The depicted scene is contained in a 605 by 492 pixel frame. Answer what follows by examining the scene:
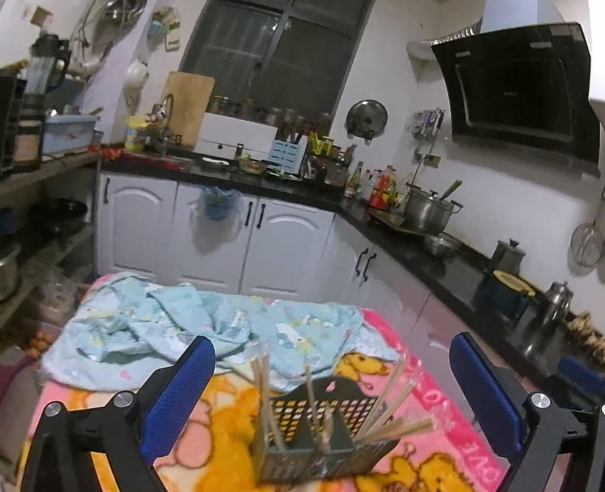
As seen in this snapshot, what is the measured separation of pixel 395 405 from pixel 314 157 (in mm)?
1734

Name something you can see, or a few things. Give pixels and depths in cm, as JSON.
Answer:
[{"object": "dark grey perforated utensil basket", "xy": [324, 456], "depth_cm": 27.7}, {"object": "crumpled light-blue printed cloth", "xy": [197, 320], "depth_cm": 52.3}]

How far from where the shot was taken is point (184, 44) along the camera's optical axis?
4.698 feet

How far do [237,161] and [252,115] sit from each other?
338 mm

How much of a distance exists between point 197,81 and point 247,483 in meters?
1.947

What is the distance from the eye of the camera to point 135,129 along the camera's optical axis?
147.6 centimetres

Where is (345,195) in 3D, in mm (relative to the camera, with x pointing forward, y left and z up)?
(1890, -281, 337)

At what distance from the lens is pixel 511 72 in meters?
0.804

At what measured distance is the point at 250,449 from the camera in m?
0.339

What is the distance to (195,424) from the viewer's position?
35.2 centimetres

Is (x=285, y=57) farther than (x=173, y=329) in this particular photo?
Yes

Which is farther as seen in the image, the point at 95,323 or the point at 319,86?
the point at 319,86

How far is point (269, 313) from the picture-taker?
0.686 m

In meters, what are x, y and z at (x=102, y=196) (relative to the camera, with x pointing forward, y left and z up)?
(1.173, 0.996, 0.256)

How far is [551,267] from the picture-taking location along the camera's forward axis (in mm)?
819

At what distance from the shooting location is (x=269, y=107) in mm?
1818

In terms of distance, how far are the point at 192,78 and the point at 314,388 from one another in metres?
1.874

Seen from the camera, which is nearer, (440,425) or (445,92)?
(440,425)
